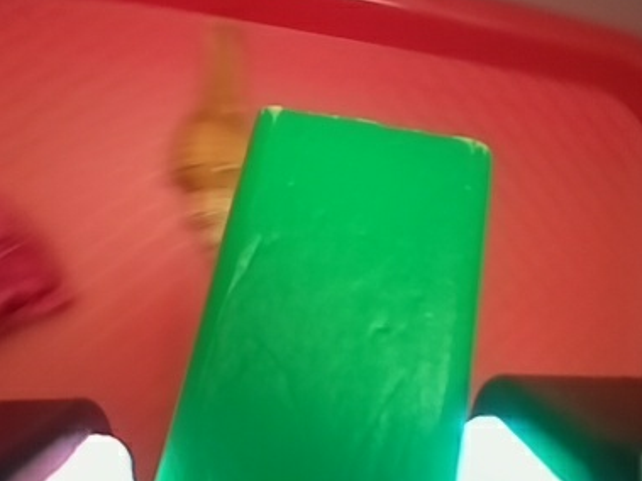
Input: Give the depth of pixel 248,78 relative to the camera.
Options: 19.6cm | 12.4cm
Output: 19.6cm
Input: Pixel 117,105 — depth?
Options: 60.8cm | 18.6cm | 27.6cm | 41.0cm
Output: 18.6cm
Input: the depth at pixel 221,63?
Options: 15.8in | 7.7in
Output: 7.7in
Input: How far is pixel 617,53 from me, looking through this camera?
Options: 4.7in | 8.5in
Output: 8.5in
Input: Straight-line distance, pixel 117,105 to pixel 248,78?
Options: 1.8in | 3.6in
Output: 1.8in
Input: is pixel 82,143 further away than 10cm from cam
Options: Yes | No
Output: Yes
